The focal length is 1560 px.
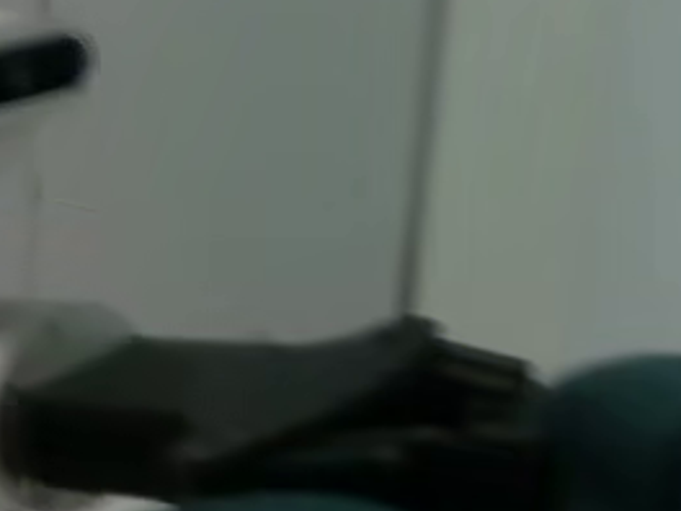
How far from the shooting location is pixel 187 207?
1.39m

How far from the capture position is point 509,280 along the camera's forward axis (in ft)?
3.87

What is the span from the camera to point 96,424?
0.40 m

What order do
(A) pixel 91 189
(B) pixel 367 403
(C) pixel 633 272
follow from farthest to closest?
1. (A) pixel 91 189
2. (C) pixel 633 272
3. (B) pixel 367 403

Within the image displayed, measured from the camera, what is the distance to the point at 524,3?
3.763 feet

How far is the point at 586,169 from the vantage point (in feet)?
3.41

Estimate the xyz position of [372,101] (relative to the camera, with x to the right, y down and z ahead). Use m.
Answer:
(0.028, -0.136, 1.380)

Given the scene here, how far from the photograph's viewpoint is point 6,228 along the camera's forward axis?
1382 millimetres

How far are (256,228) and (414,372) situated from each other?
103.5 centimetres

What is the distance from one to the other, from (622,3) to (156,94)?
50.9cm

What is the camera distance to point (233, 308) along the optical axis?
142.3cm

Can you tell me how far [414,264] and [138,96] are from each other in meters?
0.29

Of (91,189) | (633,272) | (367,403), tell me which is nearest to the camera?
(367,403)

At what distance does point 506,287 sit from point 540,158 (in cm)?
12.0

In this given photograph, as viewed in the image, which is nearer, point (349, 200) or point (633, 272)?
point (633, 272)

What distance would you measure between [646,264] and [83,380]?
23.55 inches

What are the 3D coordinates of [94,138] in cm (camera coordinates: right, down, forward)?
(-21.3, -10.2, 136.7)

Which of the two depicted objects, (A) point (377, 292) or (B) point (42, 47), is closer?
(B) point (42, 47)

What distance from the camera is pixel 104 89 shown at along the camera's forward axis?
4.448 feet

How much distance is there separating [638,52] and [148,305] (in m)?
0.60

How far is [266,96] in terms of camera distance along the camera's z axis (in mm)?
1371

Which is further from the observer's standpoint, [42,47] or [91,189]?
[91,189]

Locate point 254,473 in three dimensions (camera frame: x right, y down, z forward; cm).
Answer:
(-1.9, 4.9, 36.0)
